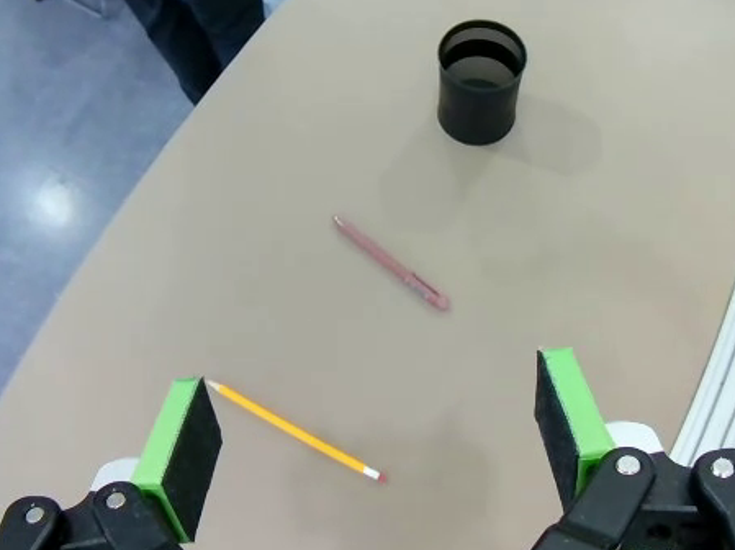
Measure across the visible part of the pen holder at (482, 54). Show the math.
Real size ≈ 12.5 cm
Edge pixels: (482, 20), (482, 144)
Apparent size = 144 − 20 = 124 px
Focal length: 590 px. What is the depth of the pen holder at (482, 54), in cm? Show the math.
Depth = focal length × real size ÷ apparent size = 590 × 12.5 ÷ 124 = 59.5 cm
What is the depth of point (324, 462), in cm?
49.5
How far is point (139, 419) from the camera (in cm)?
52.6
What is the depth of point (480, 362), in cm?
51.6
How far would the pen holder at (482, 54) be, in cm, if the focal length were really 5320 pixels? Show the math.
Depth = focal length × real size ÷ apparent size = 5320 × 12.5 ÷ 124 = 536.3 cm
